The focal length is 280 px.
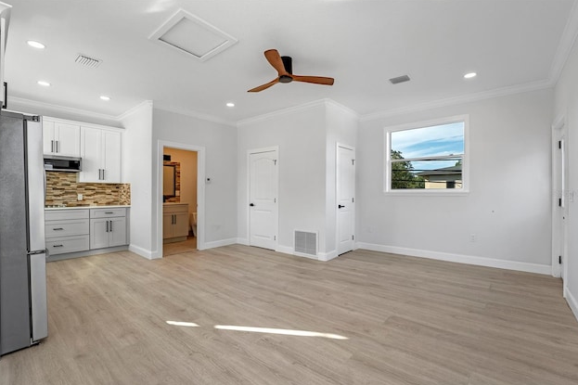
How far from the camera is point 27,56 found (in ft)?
10.8

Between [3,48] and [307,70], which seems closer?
[3,48]

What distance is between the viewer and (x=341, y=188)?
529 cm

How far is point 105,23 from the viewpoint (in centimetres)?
267

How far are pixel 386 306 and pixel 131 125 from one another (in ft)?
18.2

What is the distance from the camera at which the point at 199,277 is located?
386cm

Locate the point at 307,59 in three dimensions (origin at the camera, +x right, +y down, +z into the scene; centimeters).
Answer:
(22, -161, 338)

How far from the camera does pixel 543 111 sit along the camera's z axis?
407cm

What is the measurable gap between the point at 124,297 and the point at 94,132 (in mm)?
3780

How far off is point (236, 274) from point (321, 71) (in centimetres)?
307

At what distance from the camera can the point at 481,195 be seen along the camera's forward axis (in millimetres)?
4522

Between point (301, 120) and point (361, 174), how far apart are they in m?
1.72

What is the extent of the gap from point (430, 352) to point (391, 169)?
156 inches

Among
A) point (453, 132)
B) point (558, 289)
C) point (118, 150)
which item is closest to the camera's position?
point (558, 289)

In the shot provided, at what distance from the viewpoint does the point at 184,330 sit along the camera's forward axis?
2.40m

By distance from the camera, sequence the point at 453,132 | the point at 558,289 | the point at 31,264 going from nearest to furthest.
1. the point at 31,264
2. the point at 558,289
3. the point at 453,132

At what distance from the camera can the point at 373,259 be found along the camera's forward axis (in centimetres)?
492

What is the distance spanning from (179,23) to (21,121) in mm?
1570

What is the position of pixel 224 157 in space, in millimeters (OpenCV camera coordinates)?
(-1418, -781, 6151)

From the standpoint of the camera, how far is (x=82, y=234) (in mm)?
5031

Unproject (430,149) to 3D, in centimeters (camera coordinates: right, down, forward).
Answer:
(258, -78, 510)

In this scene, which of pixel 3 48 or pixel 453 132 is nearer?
pixel 3 48

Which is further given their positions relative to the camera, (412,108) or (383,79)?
(412,108)
